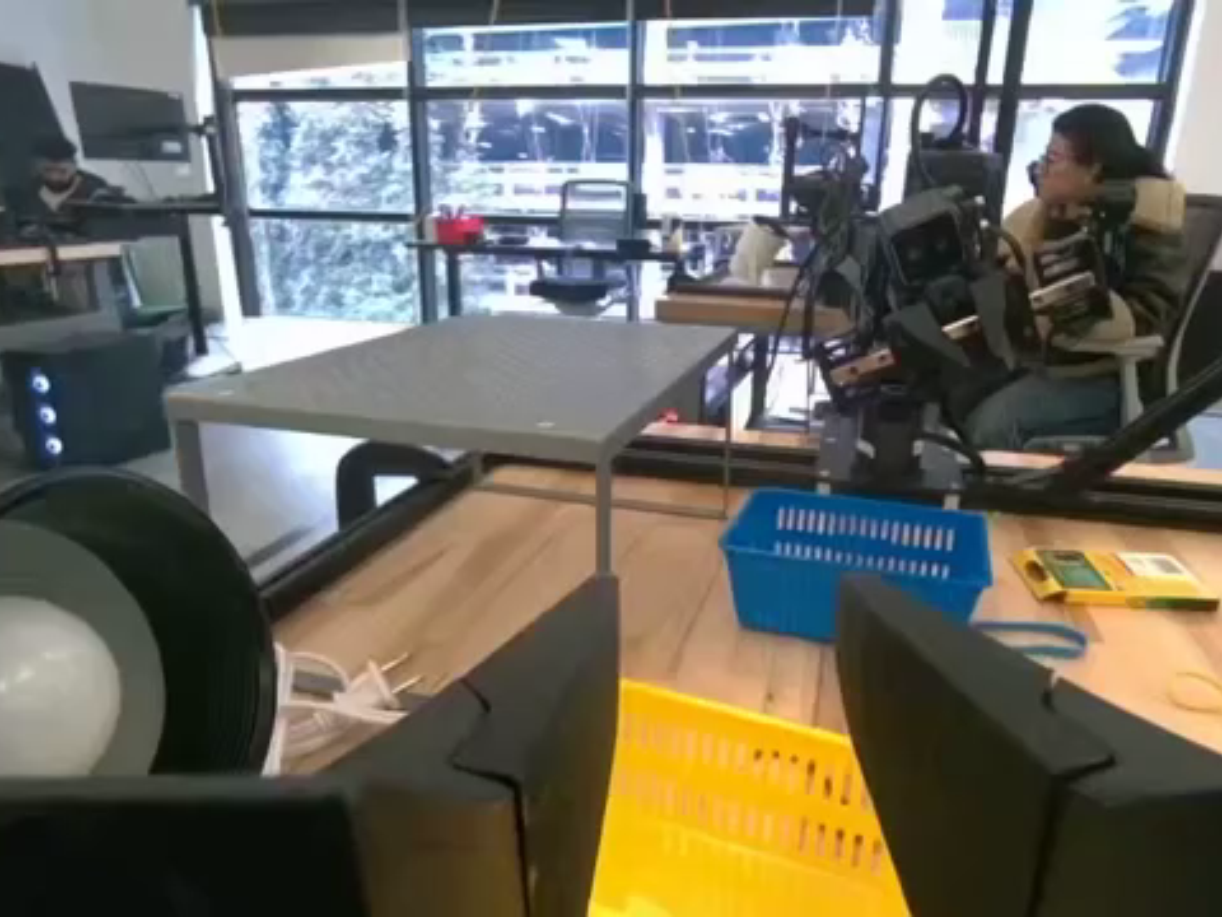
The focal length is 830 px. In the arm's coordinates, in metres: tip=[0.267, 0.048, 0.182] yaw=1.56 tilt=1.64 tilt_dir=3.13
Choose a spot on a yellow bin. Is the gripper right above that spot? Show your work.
Yellow bin: at (744, 836)
Going straight down, the gripper lands: below the picture
Error right in the picture ~ 0.026 m
Error up in the picture ~ 0.176 m
Picture right, in the arm's axes = (cos(yaw), sin(yaw)) = (cos(1.56), sin(1.56)) = (0.011, 1.000)
Picture up, in the arm's axes = (-sin(yaw), cos(yaw)) = (-1.000, 0.011)
Move = error right * picture right + error up * picture up = 0.026 * (0.011, 1.000) + 0.176 * (-1.000, 0.011) = (-0.176, 0.028) m
Target = tip + move = (0.267, 0.048) + (-0.176, 0.028) = (0.091, 0.076) m
Distance to move = sqrt((-0.176)**2 + 0.028**2) = 0.178 m
Lined up (within 0.02 m)? 0.178 >= 0.02, so no
